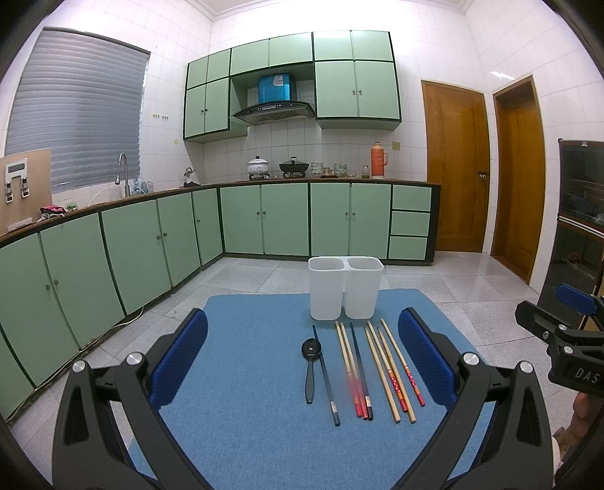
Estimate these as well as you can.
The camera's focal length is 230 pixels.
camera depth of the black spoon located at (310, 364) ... 35 centimeters.
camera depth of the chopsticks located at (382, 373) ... 31 centimeters.
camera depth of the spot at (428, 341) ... 8 centimeters.
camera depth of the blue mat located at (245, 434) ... 22 centimeters.
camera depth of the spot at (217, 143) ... 259 centimeters.
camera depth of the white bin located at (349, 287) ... 45 centimeters.
